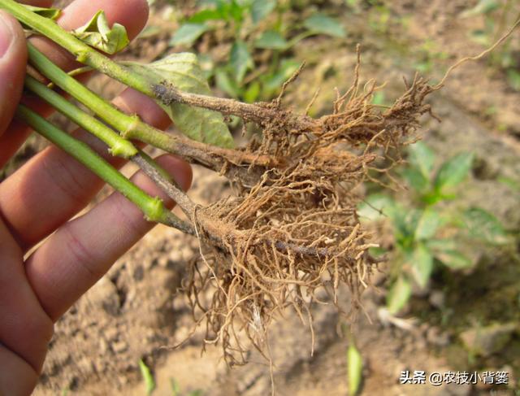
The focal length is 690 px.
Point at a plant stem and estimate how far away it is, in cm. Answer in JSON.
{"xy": [138, 126], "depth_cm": 22.1}
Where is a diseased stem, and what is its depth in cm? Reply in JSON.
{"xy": [101, 168], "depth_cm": 22.0}
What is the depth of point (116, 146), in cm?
21.9
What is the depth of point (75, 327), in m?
0.283
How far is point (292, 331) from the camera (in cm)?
28.2
